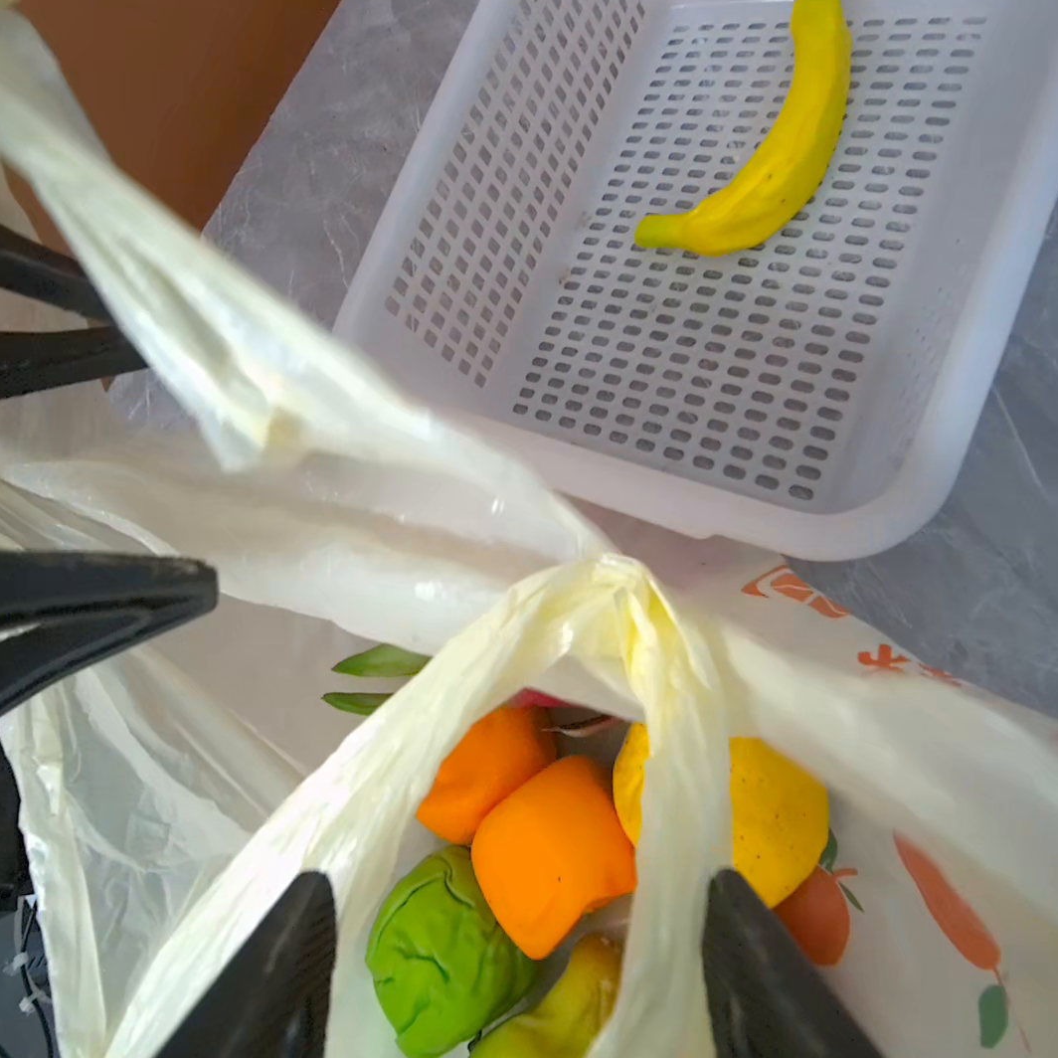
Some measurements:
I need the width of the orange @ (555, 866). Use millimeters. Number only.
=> 61
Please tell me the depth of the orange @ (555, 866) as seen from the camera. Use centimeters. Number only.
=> 25.3
